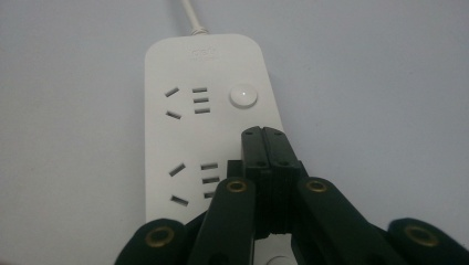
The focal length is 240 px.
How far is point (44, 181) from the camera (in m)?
0.129
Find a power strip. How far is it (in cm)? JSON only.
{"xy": [210, 99], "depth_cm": 12.2}
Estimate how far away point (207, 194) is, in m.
0.102
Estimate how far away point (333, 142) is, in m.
0.154
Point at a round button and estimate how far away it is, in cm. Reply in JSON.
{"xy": [243, 94], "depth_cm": 12.3}
